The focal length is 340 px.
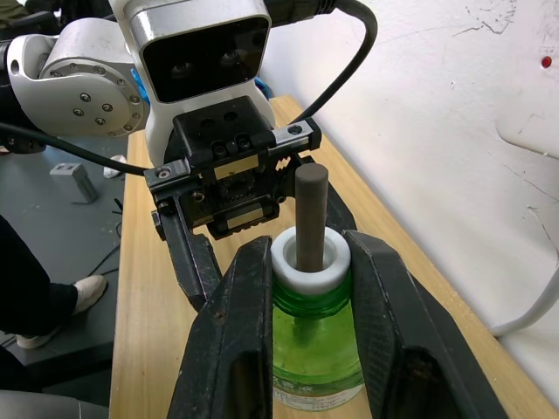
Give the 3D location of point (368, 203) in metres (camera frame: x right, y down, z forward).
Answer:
(0.096, -0.009, 0.380)

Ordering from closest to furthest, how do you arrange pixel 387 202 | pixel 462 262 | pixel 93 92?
pixel 93 92
pixel 462 262
pixel 387 202

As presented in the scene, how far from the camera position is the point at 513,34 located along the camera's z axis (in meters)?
0.198

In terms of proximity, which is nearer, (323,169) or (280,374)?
(323,169)

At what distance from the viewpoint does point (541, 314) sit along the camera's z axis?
0.230 metres

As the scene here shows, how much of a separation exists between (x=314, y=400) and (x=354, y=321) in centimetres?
3.7

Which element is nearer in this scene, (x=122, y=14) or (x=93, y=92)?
(x=122, y=14)

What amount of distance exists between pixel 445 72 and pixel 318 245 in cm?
24.3

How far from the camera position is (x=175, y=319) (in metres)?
0.297

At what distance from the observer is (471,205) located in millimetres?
271

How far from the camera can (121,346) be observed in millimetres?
275

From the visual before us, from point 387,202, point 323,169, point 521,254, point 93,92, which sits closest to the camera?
point 323,169

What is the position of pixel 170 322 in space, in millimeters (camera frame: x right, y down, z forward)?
(-97, 96, 295)

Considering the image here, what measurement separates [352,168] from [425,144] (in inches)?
4.96

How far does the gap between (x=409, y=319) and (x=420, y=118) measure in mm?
286

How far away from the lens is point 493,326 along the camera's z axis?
0.269 m

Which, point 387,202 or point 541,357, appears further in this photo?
point 387,202

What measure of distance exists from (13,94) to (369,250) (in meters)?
0.209

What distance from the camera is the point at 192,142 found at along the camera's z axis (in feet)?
0.456

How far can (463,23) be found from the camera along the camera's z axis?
232mm

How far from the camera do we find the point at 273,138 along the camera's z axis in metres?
0.143

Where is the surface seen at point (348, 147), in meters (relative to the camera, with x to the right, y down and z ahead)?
(0.094, -0.090, 0.483)
